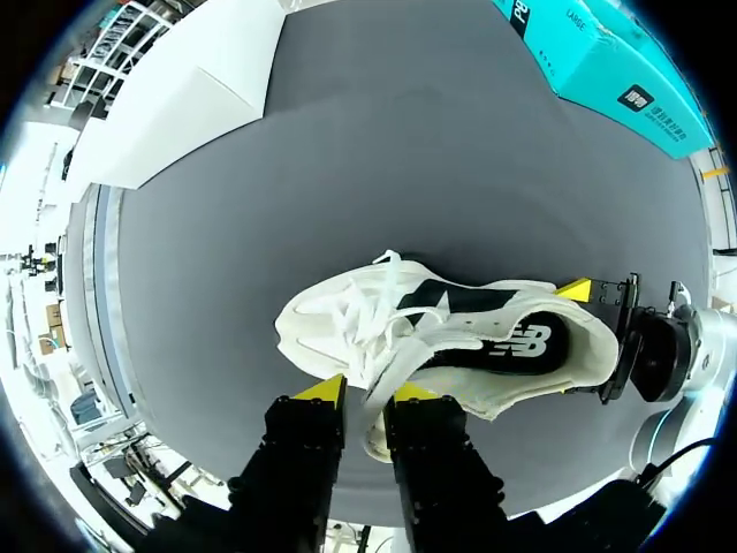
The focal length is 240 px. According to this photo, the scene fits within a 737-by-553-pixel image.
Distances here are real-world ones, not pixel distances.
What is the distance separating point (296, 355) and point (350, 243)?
11.8 centimetres

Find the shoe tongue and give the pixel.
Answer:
(399, 360)

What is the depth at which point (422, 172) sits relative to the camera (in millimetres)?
220

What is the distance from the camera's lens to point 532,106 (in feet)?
0.60

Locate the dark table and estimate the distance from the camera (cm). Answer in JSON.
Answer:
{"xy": [346, 173], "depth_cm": 23.4}

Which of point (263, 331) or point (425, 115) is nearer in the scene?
point (425, 115)

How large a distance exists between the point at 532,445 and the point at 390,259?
31.5cm

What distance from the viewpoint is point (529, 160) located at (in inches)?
7.66

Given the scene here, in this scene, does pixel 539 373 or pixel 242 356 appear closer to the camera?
pixel 539 373

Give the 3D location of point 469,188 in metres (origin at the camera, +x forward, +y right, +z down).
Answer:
(0.212, 0.101, -0.093)

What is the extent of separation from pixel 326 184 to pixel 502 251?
0.19m

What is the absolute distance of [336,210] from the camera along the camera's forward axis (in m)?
0.24

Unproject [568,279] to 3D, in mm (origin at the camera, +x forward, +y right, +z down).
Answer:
(197, 219, -3)

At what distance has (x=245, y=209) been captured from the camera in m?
0.26

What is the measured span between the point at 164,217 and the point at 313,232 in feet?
0.98

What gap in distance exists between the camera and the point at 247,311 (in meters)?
0.27

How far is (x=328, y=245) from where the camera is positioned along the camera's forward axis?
0.24 meters

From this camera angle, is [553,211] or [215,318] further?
[215,318]

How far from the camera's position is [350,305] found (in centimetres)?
18.4
